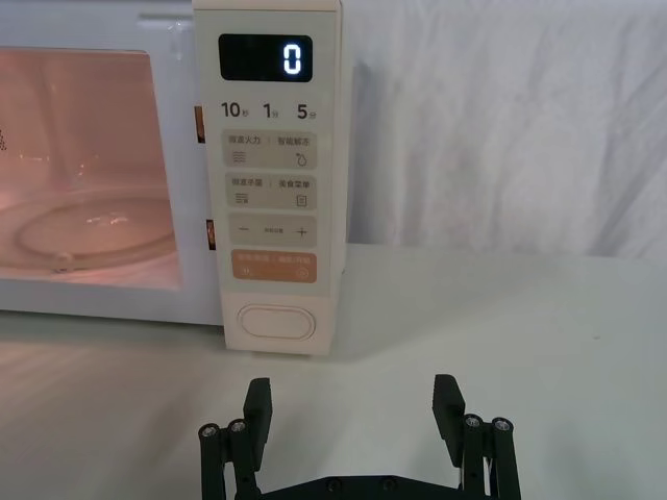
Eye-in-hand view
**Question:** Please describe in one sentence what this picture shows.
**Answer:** A dark two-fingered gripper is held open over a pale surface in front of a light-coloured microwave oven with a lit interior and a control panel, with a whitish cloth-like backdrop behind.

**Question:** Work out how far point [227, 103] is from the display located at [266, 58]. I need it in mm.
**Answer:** about 34 mm

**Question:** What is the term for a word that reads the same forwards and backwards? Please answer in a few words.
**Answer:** A palindrome

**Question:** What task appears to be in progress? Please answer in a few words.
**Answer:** Possibly operating a microwave oven

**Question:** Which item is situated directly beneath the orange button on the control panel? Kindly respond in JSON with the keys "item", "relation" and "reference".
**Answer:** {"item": "pill-shaped button", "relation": "under", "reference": "orange button"}

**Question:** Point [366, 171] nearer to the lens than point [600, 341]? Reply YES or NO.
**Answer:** NO

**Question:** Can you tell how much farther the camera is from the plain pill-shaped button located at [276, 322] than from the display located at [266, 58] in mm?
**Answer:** about 74 mm

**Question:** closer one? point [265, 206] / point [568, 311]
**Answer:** point [265, 206]

